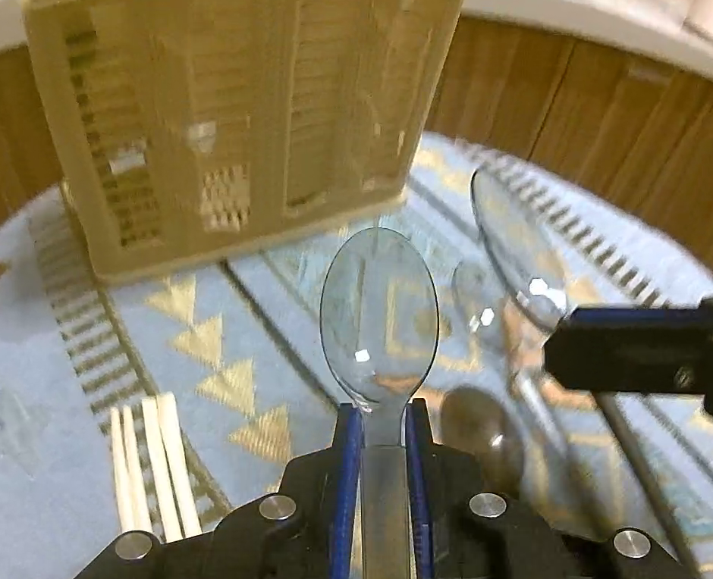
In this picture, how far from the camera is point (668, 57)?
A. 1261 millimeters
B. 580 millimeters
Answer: B
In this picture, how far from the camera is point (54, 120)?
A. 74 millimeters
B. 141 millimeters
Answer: B
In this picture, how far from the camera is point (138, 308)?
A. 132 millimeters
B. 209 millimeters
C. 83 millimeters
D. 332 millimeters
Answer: B
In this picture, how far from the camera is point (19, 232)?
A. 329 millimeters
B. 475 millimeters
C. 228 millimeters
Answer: C
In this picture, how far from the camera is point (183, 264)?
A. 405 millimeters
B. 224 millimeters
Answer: B
